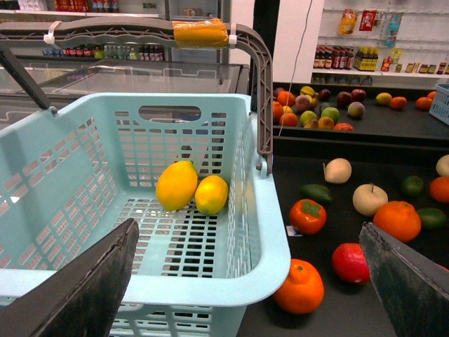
how far ahead of the gripper tips is the smaller lemon near (211, 194) along its axis
Answer: Approx. 30.1 cm.
Along the line the hand is pointing, how far ahead of the fingertips does the larger lemon near (177, 185) lie?
Answer: The larger lemon near (177, 185) is 31.1 cm ahead.
Determine if the larger lemon near (177, 185) is positioned left of the end effector. True or false?
Answer: True.
The smaller lemon near (211, 194) sideways from the fingers: how far?
Answer: For the smaller lemon near (211, 194): 2.9 cm left.
